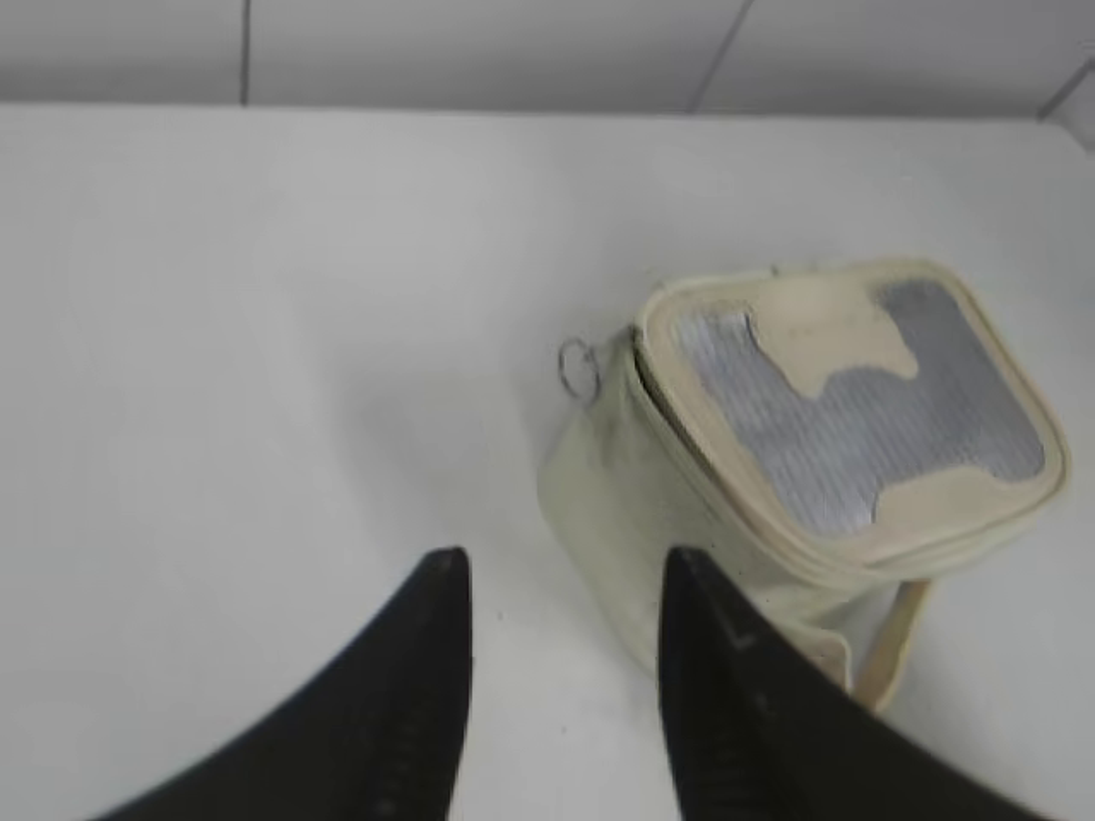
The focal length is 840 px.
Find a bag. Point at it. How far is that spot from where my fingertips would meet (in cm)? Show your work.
Where the fingertips would meet: at (566, 631), depth ≈ 12.0 cm
Bag: at (839, 431), depth ≈ 33.4 cm
Ahead = object depth − fingertip depth = 33.4 − 12.0 = 21.4 cm
Right of the fingertips ≈ 11.3 cm
Down from the fingertips ≈ -1.6 cm
Total distance = √(ahead² + right² + down²) = √(21.4² + 11.3² + (-1.6)²) = 24.3 cm
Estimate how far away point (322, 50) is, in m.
0.569
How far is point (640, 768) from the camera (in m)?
0.376
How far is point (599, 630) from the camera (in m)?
0.410
